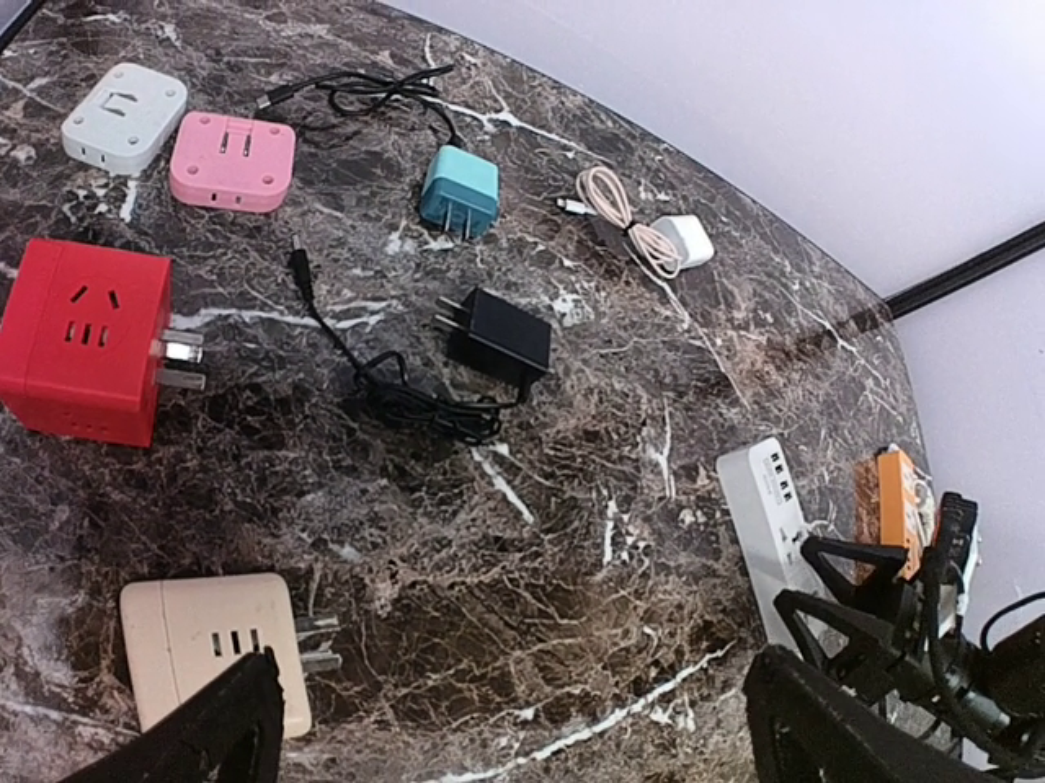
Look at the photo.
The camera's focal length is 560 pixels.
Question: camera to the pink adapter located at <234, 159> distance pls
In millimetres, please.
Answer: Roughly 246 mm

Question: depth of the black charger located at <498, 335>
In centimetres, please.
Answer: Roughly 28.2 cm

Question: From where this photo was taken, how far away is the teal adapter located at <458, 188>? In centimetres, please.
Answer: Roughly 30.3 cm

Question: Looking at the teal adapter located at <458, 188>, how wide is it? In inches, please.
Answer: Roughly 1.9 in

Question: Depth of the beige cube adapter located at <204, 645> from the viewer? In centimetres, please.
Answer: Roughly 14.4 cm

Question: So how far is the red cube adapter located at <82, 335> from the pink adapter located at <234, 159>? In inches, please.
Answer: Roughly 5.5 in

